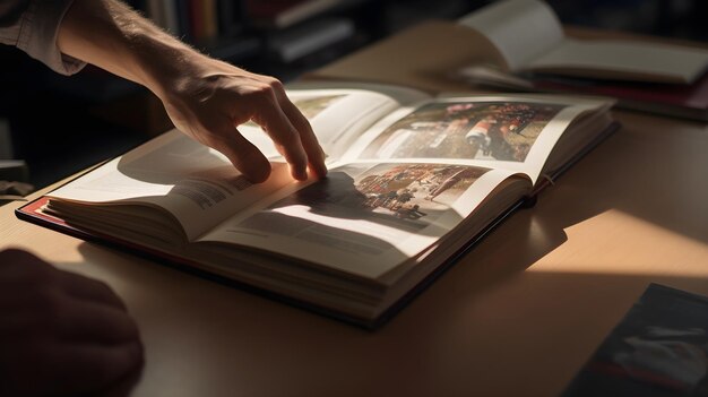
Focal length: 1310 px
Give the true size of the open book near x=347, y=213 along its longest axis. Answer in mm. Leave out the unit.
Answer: 470
